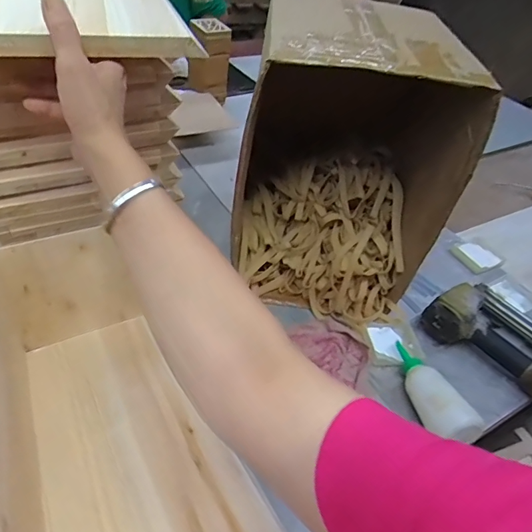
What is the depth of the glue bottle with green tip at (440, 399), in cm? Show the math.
Endpoints: (396, 342), (483, 432)
Real size ≈ 16.9 cm
Size in pixels = sqrt((483 - 396)^2 + (432 - 342)^2) = 125 px
Focal length ≈ 440 px
Distance = focal length * real size / size in pixels = 440 * 16.9 / 125 = 59.5 cm
